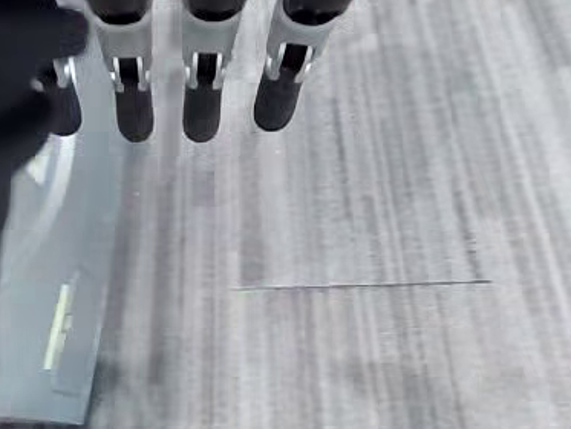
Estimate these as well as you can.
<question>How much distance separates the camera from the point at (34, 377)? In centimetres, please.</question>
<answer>39.5</answer>
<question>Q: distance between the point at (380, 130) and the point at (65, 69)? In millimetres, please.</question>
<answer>541</answer>
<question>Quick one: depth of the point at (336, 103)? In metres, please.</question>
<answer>0.660</answer>
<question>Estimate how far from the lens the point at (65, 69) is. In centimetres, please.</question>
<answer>13.4</answer>
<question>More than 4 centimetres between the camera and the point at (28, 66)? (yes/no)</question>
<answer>Yes.</answer>
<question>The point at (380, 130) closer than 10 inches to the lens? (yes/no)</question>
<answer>No.</answer>
